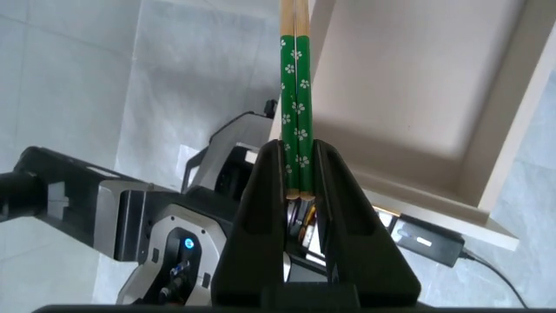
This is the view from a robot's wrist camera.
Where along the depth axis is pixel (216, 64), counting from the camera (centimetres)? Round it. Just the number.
104
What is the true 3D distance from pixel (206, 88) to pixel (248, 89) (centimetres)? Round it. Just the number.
17
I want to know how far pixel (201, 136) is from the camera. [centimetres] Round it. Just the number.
111
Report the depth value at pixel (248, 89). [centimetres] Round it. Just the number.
101
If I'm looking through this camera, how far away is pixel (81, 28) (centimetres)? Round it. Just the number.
95
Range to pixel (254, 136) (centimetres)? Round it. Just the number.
75
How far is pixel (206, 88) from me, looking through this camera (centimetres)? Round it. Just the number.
107
